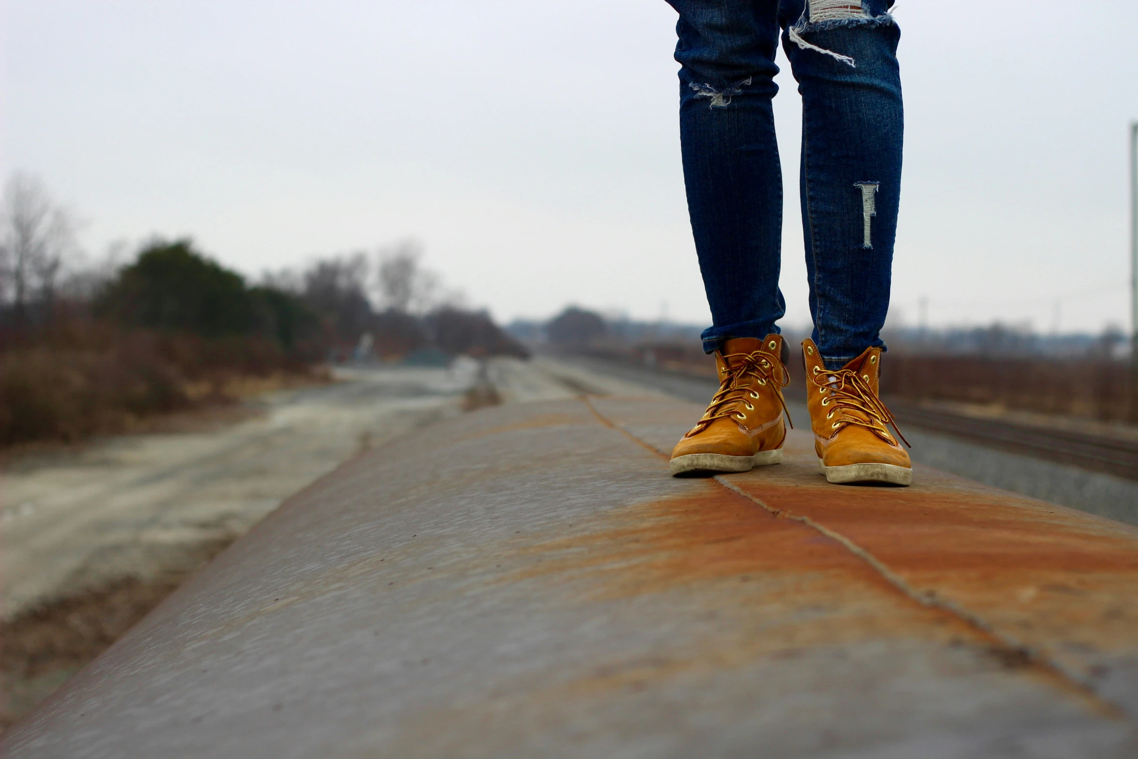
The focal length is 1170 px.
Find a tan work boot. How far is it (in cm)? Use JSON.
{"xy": [853, 421], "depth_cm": 142.7}
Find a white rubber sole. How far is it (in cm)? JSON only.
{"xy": [723, 462], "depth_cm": 137.0}
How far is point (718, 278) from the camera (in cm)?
161.7
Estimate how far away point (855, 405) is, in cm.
147.3
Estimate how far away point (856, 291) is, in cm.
149.3
